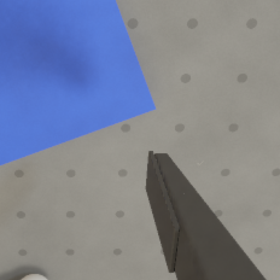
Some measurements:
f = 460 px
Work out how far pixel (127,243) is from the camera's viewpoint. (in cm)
28.3 centimeters
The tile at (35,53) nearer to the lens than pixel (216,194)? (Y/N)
Y
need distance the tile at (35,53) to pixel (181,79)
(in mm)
74 millimeters
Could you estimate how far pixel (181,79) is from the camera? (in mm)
232 millimeters
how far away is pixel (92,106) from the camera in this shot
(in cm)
22.6 centimeters
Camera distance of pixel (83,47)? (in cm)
20.9 centimeters
